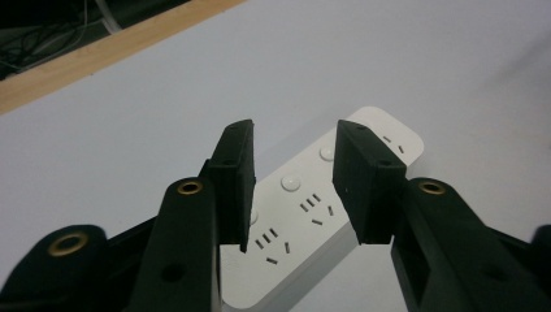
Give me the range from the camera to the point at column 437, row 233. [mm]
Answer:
~60 millimeters
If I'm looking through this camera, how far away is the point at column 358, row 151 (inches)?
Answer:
~3.5 inches
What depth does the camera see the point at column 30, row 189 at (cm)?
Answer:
~26.6 centimeters
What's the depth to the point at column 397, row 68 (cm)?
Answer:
~34.5 centimeters
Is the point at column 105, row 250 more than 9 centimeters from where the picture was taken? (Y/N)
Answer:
N
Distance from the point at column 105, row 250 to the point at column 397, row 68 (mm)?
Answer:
~363 millimeters
